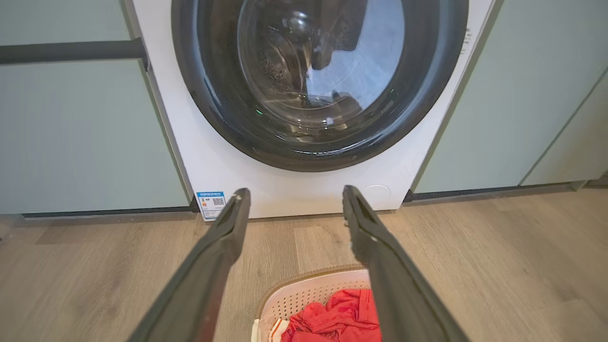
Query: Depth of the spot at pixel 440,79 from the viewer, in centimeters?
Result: Maybe 43.9 cm.
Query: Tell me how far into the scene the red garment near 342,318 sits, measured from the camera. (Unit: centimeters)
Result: Somewhere near 44.5 cm.
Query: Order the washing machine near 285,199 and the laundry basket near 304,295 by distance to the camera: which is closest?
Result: Should be the laundry basket.
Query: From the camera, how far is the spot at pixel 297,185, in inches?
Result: I'd estimate 24.4 in.
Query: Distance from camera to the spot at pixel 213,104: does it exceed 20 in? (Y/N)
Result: N
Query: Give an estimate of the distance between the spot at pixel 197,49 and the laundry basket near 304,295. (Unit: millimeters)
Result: Just about 486 mm.
